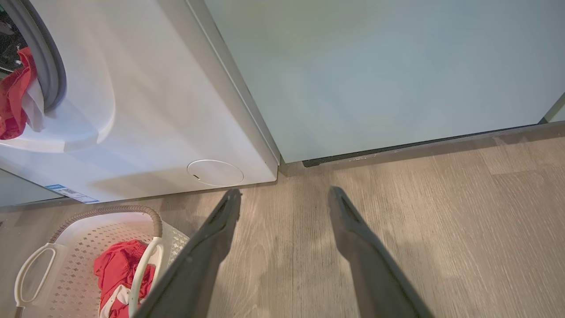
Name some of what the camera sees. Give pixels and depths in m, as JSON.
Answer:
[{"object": "basket", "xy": [66, 247], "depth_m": 0.414}, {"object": "clothes", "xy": [119, 269], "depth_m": 0.431}, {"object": "floor", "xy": [442, 198], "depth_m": 0.373}, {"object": "washing machine", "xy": [145, 110], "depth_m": 0.287}]

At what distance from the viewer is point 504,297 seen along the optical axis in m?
0.278

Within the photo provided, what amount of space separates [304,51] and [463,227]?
1.213 ft

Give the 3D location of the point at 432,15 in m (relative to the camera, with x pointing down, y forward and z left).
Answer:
(-0.134, 0.190, -0.139)

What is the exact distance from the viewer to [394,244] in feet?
1.168

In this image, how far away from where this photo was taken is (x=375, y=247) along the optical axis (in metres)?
0.067

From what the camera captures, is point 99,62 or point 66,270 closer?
point 99,62

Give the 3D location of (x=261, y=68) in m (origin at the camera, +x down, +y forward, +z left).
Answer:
(-0.103, 0.238, 0.023)

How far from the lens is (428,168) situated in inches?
16.13

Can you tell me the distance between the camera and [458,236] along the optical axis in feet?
1.099

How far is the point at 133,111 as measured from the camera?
0.291 metres

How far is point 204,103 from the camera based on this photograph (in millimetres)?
275

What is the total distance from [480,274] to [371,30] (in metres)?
0.370

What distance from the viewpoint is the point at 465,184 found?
0.375m

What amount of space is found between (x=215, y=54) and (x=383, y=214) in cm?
36.8

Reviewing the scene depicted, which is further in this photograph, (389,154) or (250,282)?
(389,154)

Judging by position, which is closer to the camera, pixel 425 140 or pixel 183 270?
pixel 183 270

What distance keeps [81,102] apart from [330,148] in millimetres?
384
